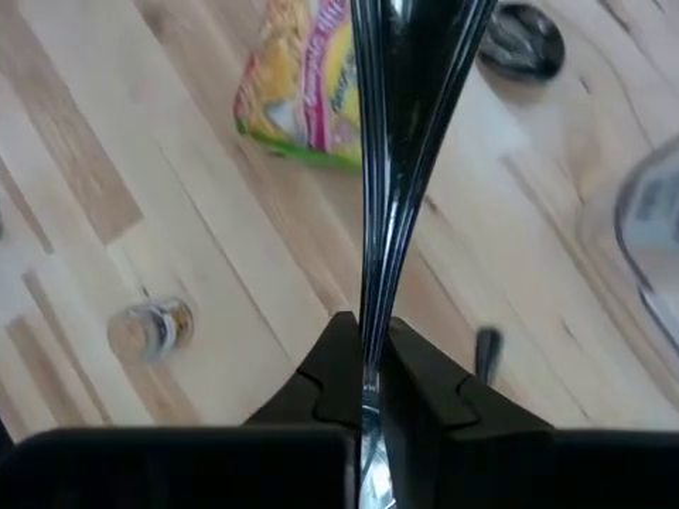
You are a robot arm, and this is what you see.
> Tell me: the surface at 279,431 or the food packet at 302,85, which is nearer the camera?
The surface at 279,431.
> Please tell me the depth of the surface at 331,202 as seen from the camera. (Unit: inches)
13 in.
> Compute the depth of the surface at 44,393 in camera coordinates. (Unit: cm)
40 cm.
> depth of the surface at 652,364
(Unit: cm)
29 cm.
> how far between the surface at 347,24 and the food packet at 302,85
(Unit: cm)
4 cm.
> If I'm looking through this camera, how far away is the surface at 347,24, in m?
0.28 m.
